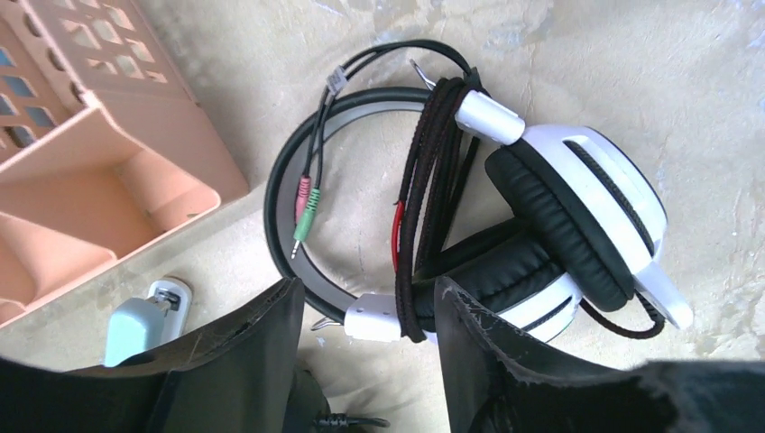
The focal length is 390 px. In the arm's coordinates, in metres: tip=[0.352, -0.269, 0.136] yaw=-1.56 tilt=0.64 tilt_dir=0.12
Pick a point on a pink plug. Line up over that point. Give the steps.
Pink plug: at (304, 188)
Going straight down, the gripper lands at: (391, 222)
Offset right in the picture: about -0.052 m
Offset up in the picture: about 0.025 m
Picture right, in the arm's axes = (cos(yaw), sin(yaw)) = (cos(-1.56), sin(-1.56)) = (0.011, -1.000)
Picture up, in the arm's axes = (-sin(yaw), cos(yaw)) = (1.000, 0.011)
Move = offset right * picture right + offset up * picture up = -0.052 * (0.011, -1.000) + 0.025 * (1.000, 0.011) = (0.024, 0.052) m
Target = tip + move = (0.352, -0.269) + (0.024, 0.052) = (0.376, -0.217) m
Length of the move = sqrt(0.024^2 + 0.052^2) = 0.057 m
Lined up before moving (within 0.02 m)? 0.057 >= 0.02, so no
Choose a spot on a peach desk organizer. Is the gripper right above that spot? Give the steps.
Peach desk organizer: at (118, 169)
Going straight down, the gripper lands at: (391, 222)
Offset right in the picture: about -0.191 m
Offset up in the picture: about 0.035 m
Picture right, in the arm's axes = (cos(yaw), sin(yaw)) = (cos(-1.56), sin(-1.56)) = (0.011, -1.000)
Picture up, in the arm's axes = (-sin(yaw), cos(yaw)) = (1.000, 0.011)
Move = offset right * picture right + offset up * picture up = -0.191 * (0.011, -1.000) + 0.035 * (1.000, 0.011) = (0.033, 0.191) m
Target = tip + move = (0.352, -0.269) + (0.033, 0.191) = (0.385, -0.078) m
Length of the move = sqrt(0.033^2 + 0.191^2) = 0.194 m
Lined up (within 0.02 m)? 0.194 >= 0.02, so no
